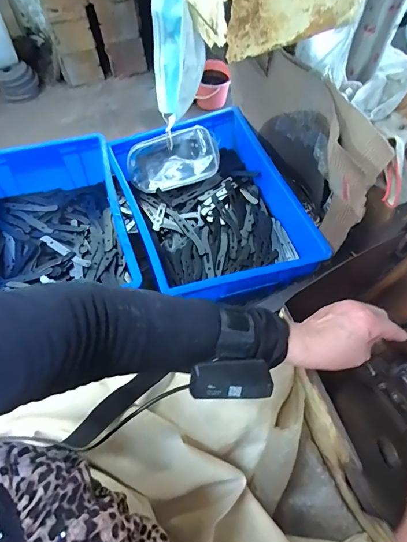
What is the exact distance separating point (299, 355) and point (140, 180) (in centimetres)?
54.8

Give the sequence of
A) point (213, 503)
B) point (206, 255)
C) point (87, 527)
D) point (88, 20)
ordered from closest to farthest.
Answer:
point (87, 527)
point (213, 503)
point (206, 255)
point (88, 20)

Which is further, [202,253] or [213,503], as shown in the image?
[202,253]

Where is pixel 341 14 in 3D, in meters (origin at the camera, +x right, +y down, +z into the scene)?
(0.169, -0.314, 0.431)

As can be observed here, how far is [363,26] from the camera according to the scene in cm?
52.2

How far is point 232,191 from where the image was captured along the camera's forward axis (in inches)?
30.02

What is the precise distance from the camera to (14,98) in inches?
76.65

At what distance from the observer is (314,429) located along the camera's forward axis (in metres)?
0.468

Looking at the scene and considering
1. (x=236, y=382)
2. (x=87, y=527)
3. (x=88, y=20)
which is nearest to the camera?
(x=87, y=527)

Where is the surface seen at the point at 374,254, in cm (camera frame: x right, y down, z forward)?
(28.3, -2.7, 57.6)

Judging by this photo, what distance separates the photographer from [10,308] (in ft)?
0.775

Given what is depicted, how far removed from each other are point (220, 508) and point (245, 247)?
0.443m

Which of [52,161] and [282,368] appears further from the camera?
[52,161]

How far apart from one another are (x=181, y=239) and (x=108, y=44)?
5.526ft

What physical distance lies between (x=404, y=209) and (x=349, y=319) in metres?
0.264

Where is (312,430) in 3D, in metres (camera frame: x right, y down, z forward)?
(0.148, 0.217, 0.471)

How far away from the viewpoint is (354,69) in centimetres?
57.4

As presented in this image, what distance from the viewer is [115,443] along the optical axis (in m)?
0.374

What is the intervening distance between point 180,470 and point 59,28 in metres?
2.038

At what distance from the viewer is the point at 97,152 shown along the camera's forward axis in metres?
0.783

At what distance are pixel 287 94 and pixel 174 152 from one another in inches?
10.31

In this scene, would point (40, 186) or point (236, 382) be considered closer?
point (236, 382)

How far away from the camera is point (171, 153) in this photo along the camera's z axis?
761 mm
